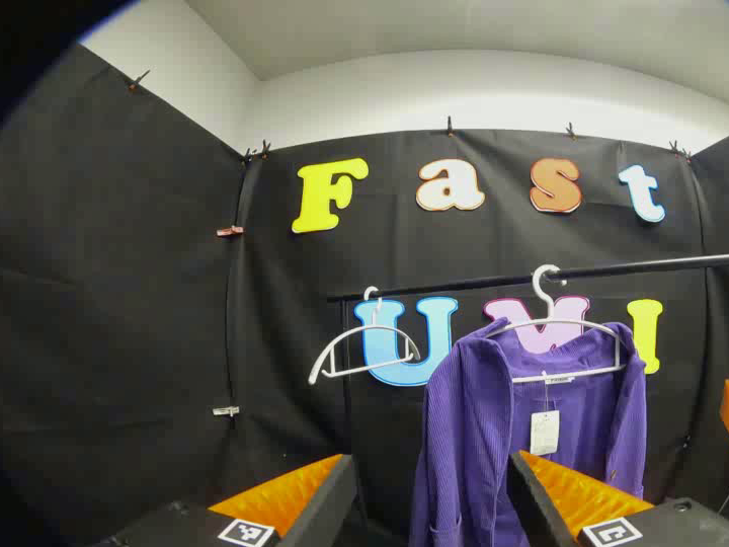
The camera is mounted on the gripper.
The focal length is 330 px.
> Which is nearer to us in this shot, the black rail at pixel (x=594, y=271) or point (x=452, y=113)?
black rail at pixel (x=594, y=271)
> Ranking point (x=410, y=462) and point (x=238, y=395) by distance from the camera, which comes out farther?
point (x=238, y=395)
> So how far away from us is the purple ribbed jacket at pixel (x=493, y=432) in this picture? In centimeters, please. Leave out the unit.
35.1
> Tell me the distance from the camera to point (x=266, y=387). In centimeters, please. Leave out the unit.
103.1
> Checking: how far is point (x=671, y=224) from my camera right now? In centimeters, please. Leave out the unit.
72.3
> Need depth of point (x=649, y=353) from the camera. In centimeters, please. Leave out the unit.
68.9
> What's the depth of point (x=372, y=313) in this frame? In centimeters, please. Leave out the unit.
96.5
